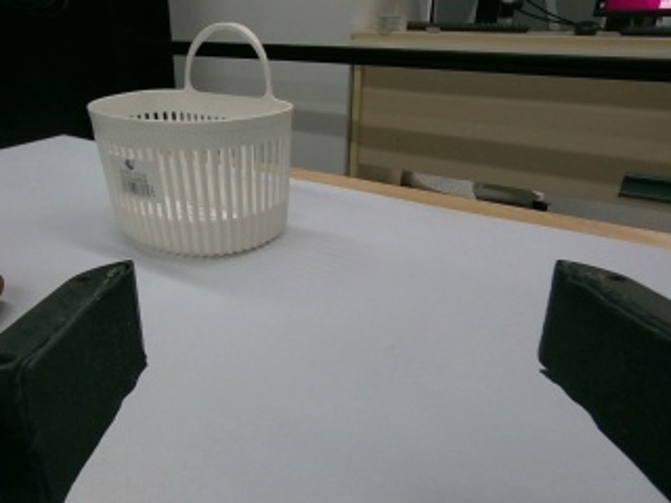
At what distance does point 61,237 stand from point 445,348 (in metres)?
0.305

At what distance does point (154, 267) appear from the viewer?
0.317m

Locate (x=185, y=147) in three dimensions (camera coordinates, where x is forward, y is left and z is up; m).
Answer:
(0.287, 0.097, 0.067)

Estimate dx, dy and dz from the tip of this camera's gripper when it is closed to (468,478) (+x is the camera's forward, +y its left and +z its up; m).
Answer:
(0.067, -0.051, -0.082)

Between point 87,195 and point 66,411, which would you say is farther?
point 87,195

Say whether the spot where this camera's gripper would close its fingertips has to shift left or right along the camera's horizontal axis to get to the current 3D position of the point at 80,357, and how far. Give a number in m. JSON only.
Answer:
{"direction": "left", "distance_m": 0.041}

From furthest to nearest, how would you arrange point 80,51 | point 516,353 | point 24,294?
point 80,51
point 24,294
point 516,353

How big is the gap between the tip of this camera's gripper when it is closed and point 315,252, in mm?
236

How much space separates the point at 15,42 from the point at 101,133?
1.354 m

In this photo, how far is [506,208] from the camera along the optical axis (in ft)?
1.646

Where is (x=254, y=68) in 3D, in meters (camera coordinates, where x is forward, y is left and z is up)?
(1.589, 0.286, 0.648)

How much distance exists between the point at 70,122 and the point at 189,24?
0.553m

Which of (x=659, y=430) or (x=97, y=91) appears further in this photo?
(x=97, y=91)

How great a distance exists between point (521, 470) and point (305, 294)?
155 mm

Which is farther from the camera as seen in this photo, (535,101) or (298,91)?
(298,91)

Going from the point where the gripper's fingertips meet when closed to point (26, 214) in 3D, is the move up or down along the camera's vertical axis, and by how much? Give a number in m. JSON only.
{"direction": "up", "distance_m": 0.040}

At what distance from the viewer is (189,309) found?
0.893 ft

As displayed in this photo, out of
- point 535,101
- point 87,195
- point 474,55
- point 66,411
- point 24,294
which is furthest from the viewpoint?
point 535,101

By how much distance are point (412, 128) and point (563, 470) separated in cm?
138.9

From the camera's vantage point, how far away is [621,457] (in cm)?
19.4

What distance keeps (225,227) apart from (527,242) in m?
0.238

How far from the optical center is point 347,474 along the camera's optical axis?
17.8 cm

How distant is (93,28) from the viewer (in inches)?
56.40

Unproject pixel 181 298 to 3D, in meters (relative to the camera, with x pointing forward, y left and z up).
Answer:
(0.283, 0.098, -0.030)

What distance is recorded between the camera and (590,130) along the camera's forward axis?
1.273 m

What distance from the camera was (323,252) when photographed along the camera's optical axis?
0.348 meters

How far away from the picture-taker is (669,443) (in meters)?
0.072
